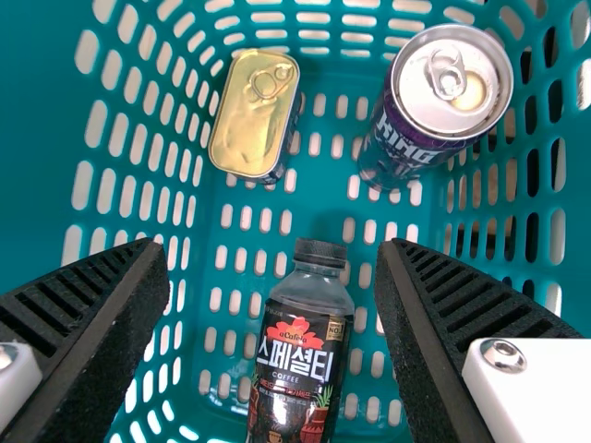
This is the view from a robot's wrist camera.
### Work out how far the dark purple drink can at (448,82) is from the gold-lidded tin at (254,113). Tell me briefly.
It's about 0.154 m.

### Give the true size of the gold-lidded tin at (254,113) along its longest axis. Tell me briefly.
around 0.105 m

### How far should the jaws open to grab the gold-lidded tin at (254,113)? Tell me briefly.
Somewhere near 0.056 m.

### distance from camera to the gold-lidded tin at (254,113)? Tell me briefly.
It's roughly 0.280 m from the lens.

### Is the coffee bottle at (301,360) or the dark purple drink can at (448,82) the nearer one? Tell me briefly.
The dark purple drink can is closest.

